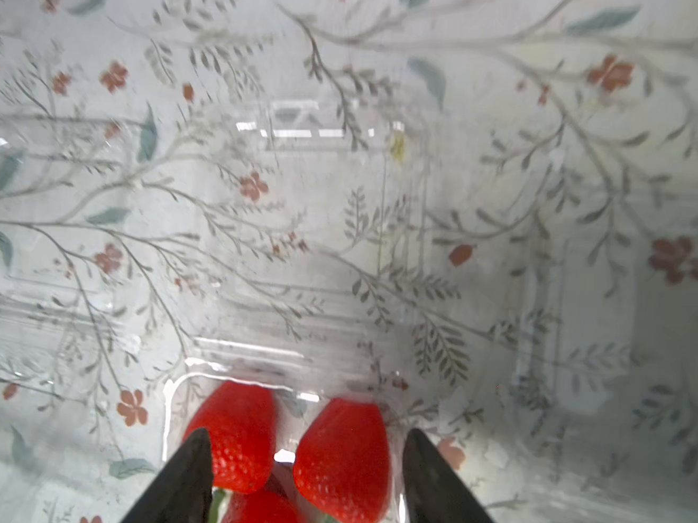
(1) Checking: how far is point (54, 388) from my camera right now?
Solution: 17.9 centimetres
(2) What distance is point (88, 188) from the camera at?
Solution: 18.1 centimetres
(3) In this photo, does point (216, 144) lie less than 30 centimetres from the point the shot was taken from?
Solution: yes
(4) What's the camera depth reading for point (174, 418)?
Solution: 17.2 centimetres
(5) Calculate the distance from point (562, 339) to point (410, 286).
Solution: 6.3 centimetres
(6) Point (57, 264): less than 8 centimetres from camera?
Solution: no
